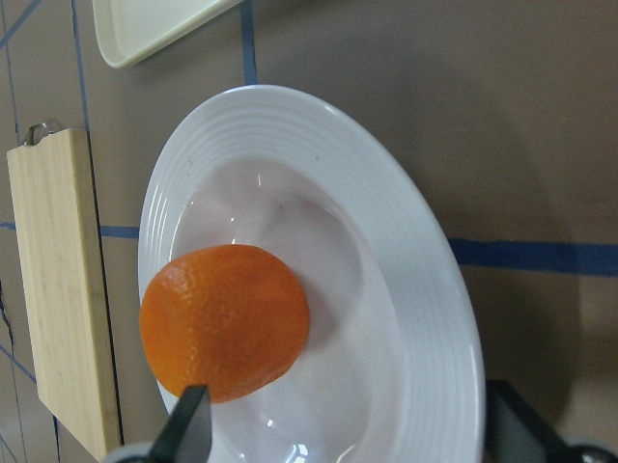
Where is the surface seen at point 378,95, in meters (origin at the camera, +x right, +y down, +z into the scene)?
(0.026, -0.055, 0.185)

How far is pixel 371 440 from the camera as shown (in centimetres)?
19.5

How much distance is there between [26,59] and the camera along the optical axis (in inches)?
19.70

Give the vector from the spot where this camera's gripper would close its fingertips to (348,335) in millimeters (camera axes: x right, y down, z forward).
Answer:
(5, -10, 47)

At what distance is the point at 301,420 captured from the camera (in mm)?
233

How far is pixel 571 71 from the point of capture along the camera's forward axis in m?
0.136

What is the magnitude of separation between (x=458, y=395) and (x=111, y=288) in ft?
1.173

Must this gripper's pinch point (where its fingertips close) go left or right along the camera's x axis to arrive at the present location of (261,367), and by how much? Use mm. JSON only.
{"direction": "left", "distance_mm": 34}

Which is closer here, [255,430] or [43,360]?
[255,430]

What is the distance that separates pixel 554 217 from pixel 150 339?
168 millimetres

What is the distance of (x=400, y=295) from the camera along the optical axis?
15.4cm

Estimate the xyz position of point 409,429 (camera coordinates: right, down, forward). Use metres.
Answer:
(0.034, 0.071, 0.158)

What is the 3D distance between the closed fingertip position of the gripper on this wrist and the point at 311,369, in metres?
0.070

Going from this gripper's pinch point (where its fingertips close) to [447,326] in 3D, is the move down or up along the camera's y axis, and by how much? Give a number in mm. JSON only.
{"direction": "up", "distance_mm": 29}

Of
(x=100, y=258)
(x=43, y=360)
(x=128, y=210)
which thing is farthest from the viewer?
(x=43, y=360)

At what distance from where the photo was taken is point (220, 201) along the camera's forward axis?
0.235 metres

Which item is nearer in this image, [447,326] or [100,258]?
[447,326]

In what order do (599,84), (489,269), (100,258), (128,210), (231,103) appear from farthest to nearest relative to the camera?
1. (100,258)
2. (128,210)
3. (231,103)
4. (489,269)
5. (599,84)

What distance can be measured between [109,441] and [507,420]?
43.0 centimetres

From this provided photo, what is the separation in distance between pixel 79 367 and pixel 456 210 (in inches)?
17.54

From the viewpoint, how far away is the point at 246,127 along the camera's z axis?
0.653ft

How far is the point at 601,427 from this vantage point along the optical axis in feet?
0.467

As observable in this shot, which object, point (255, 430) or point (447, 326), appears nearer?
point (447, 326)

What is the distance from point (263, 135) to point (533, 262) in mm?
118

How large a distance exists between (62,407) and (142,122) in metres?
0.396

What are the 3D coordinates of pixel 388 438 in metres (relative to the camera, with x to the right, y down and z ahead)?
(0.030, 0.086, 0.181)

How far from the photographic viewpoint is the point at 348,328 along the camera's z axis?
8.13 inches
